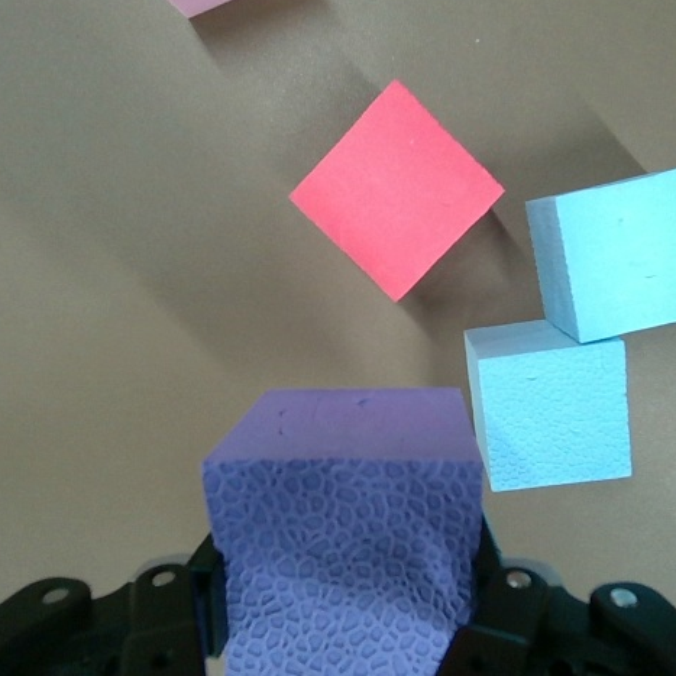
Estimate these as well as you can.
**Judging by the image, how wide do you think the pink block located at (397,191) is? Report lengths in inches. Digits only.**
2.3

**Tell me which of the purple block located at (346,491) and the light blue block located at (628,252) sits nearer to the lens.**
purple block

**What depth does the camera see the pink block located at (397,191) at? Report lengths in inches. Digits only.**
8.6

